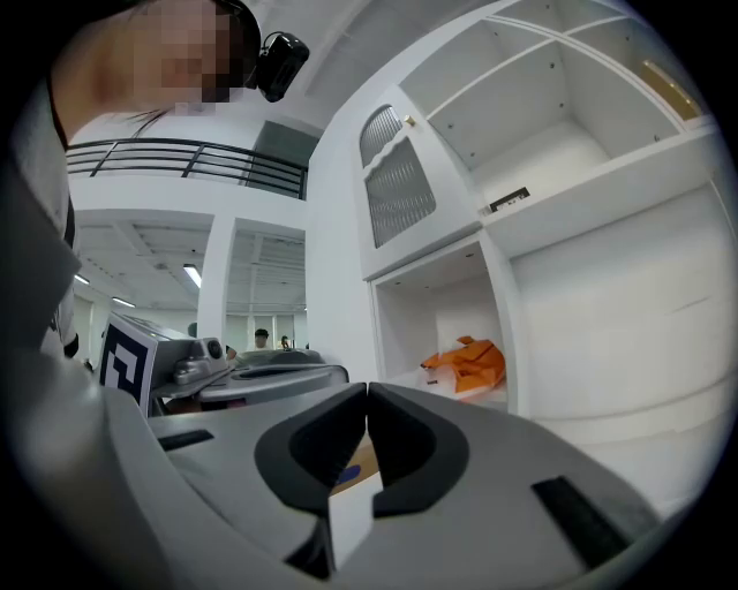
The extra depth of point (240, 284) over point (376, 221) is 251.1 centimetres.
